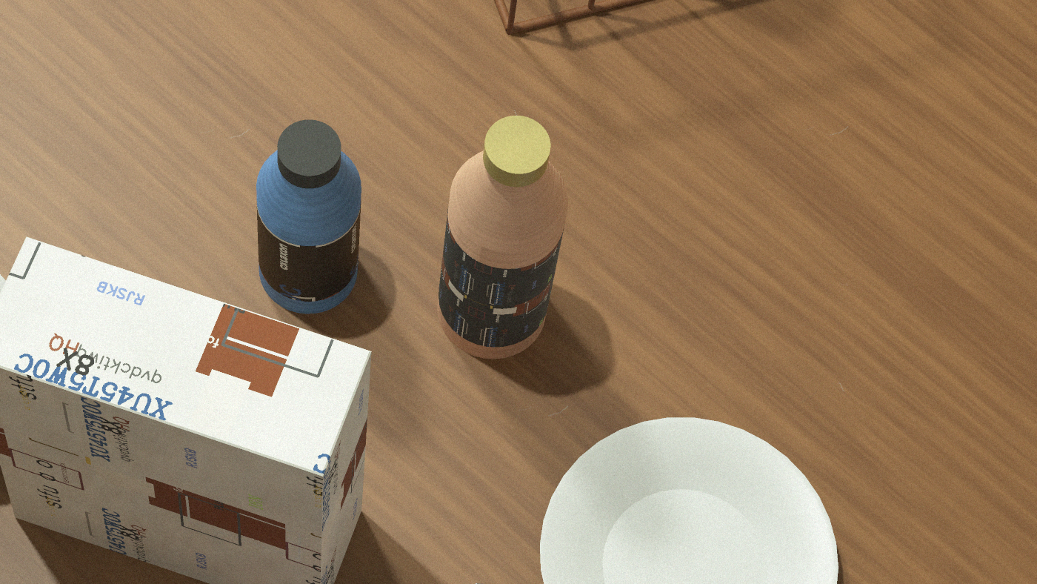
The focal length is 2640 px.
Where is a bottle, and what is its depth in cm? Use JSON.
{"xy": [502, 241], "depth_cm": 122.9}
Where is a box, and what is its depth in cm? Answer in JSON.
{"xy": [178, 424], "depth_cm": 110.8}
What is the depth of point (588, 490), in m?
1.304
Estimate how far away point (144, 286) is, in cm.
113.4
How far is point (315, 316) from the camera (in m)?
1.349
